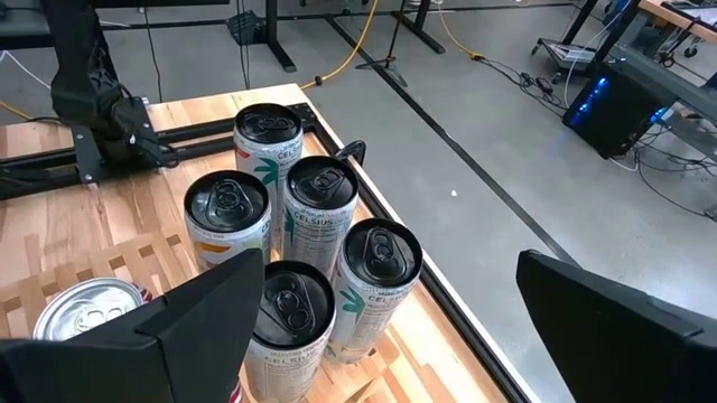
Order the point at 633,233 and the point at 131,34 by distance to the camera: which is closest?
A: the point at 633,233
B: the point at 131,34
-> A
Does the point at 74,289 lie farther from the camera than the point at 549,317?
A: Yes
B: No
-> A
How far is it from the point at 549,317 over to the point at 633,233?
A: 2.54 m
B: 4.12 m
-> A
Roughly how far is the point at 74,289 from the point at 400,129 in the actual scene?
A: 2.22 m
B: 3.29 m
-> A
